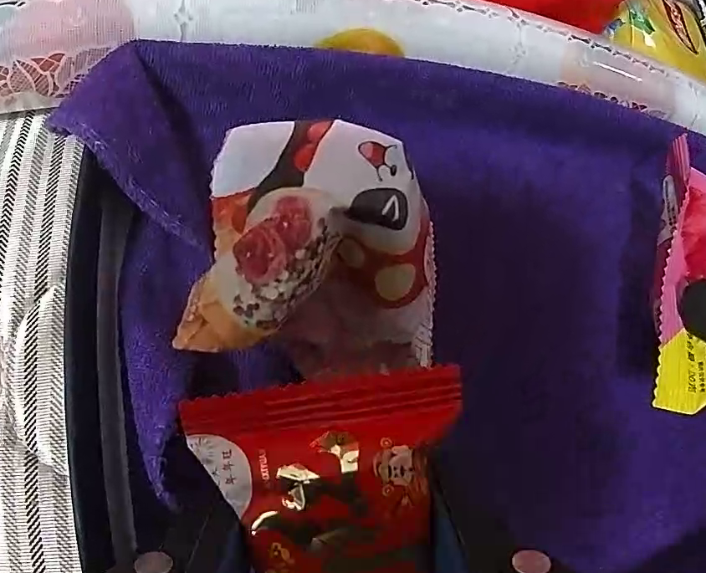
how far away is the surface at <11, 409> from the camera in this shot
Report lengths in millimeters.
The camera is 120 millimeters from the surface at <11, 409>.
Is the surface at <321, 556> farther from the camera than the surface at <89, 39>? (Y/N)
N.
Camera-to-surface at <458, 190> range (millimeters)?
Approximately 190 millimeters.
